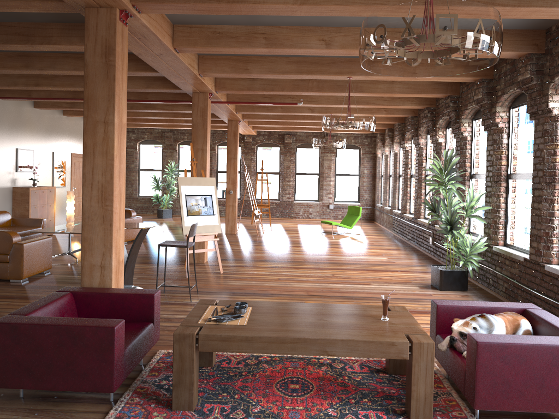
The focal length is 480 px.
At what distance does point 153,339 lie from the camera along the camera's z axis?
407 cm

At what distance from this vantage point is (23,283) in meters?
6.86

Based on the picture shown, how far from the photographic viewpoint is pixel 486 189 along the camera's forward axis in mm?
7321

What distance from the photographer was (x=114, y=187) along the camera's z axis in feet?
14.2

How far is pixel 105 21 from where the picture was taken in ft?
14.1

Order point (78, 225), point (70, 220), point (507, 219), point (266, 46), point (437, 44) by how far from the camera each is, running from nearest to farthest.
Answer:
point (437, 44) < point (266, 46) < point (507, 219) < point (78, 225) < point (70, 220)

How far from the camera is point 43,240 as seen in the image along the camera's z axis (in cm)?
744

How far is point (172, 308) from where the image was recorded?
5.81m

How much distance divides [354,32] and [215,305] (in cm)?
354

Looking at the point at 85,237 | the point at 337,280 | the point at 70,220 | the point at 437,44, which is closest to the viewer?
the point at 437,44

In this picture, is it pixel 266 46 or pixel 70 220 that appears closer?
pixel 266 46

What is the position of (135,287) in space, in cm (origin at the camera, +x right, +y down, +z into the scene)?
(-193, 134, 645)

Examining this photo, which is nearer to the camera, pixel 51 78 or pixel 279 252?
pixel 51 78

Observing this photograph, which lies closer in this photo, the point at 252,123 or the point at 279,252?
the point at 279,252

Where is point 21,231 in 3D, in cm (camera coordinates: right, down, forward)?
(-510, 88, 954)

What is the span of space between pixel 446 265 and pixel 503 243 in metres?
0.87

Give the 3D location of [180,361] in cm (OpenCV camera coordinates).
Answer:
(-67, 118, 327)

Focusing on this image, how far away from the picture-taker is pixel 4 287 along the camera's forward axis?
6.64 meters

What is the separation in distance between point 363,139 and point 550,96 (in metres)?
12.3

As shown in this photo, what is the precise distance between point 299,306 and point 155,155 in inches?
599

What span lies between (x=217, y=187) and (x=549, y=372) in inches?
616

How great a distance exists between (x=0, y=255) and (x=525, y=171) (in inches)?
292

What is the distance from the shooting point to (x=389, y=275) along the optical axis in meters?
8.12
